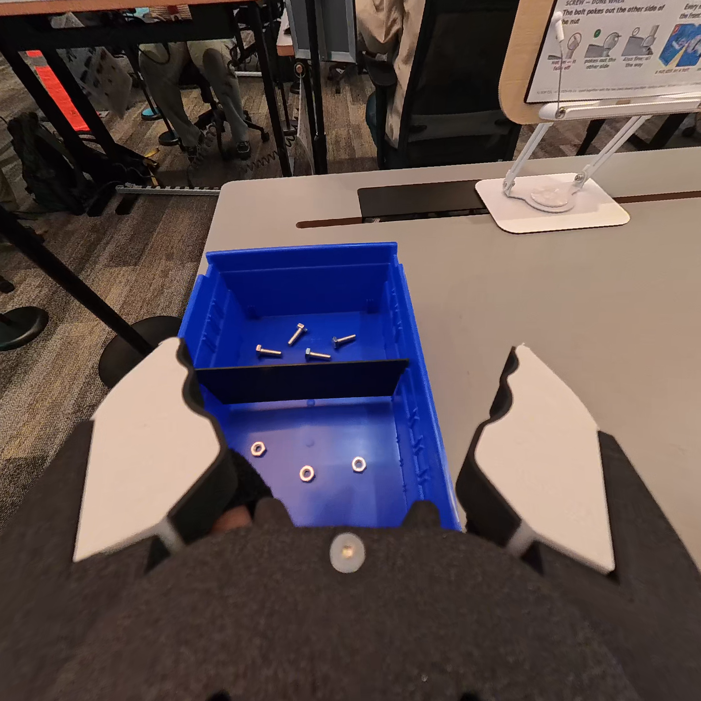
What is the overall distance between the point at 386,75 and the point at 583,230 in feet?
3.409

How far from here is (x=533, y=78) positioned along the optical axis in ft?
1.168

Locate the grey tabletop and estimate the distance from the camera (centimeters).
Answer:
(531,322), 38.7 centimeters

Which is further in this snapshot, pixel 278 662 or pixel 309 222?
pixel 309 222

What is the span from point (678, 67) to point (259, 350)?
0.618 metres

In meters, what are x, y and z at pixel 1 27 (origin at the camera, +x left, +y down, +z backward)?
(1.409, -1.306, -1.188)

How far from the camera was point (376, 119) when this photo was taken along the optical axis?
1.214 metres

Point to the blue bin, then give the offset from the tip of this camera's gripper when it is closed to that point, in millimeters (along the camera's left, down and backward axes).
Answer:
(413, 379), offset (-55, 35, -110)

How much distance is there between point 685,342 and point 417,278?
1.106 ft

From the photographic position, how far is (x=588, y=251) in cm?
45.9

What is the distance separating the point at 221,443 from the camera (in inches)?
2.83

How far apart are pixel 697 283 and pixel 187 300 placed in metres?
1.665

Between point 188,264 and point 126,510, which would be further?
point 188,264

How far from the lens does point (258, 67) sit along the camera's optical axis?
3.330 metres

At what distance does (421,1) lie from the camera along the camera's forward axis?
2.937 ft

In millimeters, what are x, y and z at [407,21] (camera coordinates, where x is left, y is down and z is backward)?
(-186, -1072, -958)

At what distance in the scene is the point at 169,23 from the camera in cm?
119.0

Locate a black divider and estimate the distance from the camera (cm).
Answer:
[299,381], 28.0 cm

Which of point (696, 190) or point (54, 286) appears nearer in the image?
point (696, 190)

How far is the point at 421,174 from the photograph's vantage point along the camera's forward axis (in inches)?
23.54
